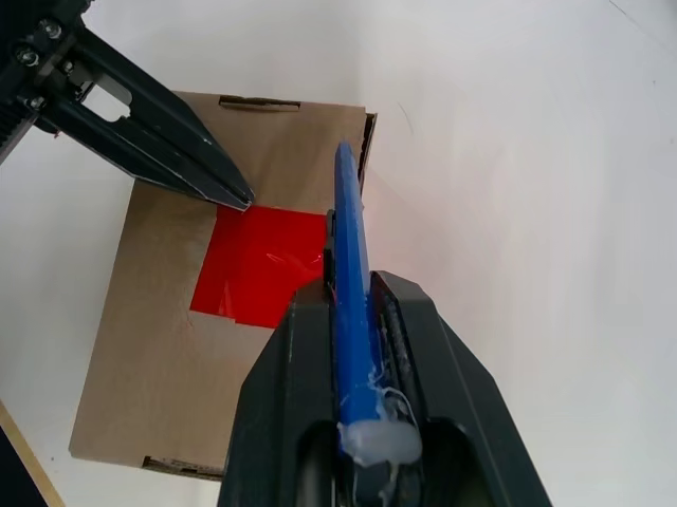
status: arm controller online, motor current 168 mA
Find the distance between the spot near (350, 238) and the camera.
3.5 inches
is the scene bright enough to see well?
yes, it's lit well enough to see everything clearly.
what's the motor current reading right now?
the motor current is 168 mA.
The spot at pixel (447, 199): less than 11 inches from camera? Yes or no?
Yes
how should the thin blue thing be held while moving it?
grip it firmly and keep it steady
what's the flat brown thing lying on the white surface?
a piece of cardboard or a cardboard box
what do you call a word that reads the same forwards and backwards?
a palindrome
